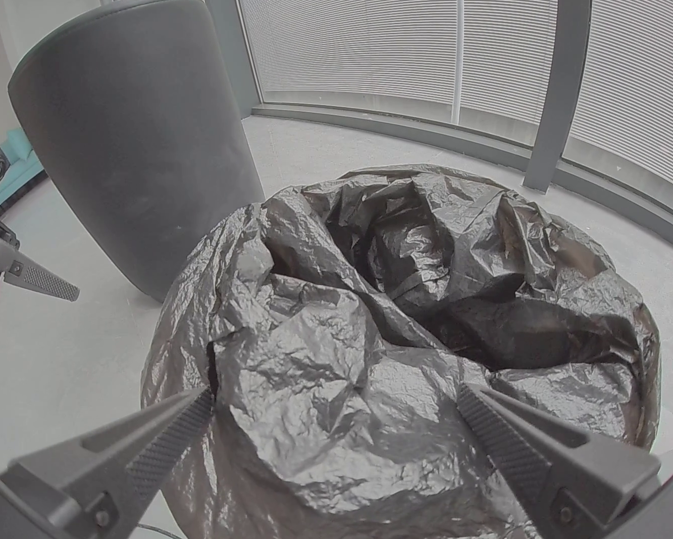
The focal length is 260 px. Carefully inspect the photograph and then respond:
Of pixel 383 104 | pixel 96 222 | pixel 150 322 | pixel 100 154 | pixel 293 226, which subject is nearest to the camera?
pixel 293 226

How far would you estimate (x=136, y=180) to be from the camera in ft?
0.836

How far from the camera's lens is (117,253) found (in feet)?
1.024

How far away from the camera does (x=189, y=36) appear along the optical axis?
218 millimetres

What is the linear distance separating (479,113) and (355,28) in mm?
526

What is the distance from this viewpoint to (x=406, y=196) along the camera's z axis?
0.174m

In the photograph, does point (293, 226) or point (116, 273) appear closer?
point (293, 226)

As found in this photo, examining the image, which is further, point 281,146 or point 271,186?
point 281,146

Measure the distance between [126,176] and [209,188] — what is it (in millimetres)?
112

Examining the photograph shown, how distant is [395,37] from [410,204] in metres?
0.853

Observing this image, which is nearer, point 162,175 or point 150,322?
point 162,175

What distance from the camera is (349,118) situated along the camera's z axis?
3.009 feet

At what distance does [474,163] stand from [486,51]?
0.325 meters

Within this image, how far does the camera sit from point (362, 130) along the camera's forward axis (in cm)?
90.5

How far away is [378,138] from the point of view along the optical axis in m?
0.826

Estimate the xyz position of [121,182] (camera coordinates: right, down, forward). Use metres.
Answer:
(-0.256, -0.101, 0.247)

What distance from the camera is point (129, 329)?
39.7cm

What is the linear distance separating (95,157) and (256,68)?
1.344m

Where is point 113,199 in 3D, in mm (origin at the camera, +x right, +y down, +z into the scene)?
(-274, -84, 254)

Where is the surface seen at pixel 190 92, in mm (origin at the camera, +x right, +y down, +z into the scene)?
(-178, -215, 252)

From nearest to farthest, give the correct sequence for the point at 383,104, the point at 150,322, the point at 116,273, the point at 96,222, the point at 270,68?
the point at 96,222 < the point at 150,322 < the point at 116,273 < the point at 383,104 < the point at 270,68

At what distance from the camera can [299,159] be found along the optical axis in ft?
2.591

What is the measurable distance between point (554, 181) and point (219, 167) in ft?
2.454
